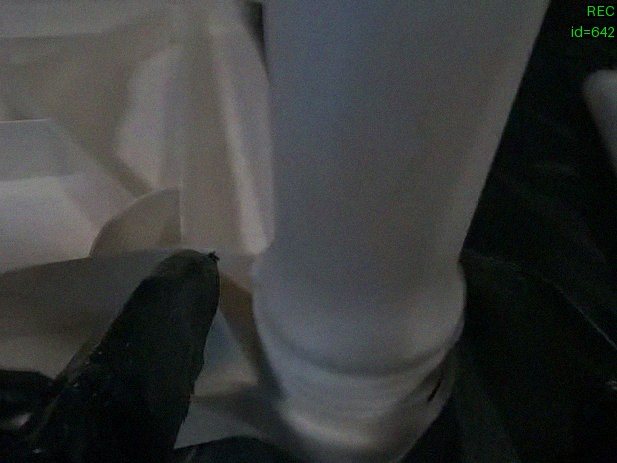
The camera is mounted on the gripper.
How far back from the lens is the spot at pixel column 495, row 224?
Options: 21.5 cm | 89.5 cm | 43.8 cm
21.5 cm
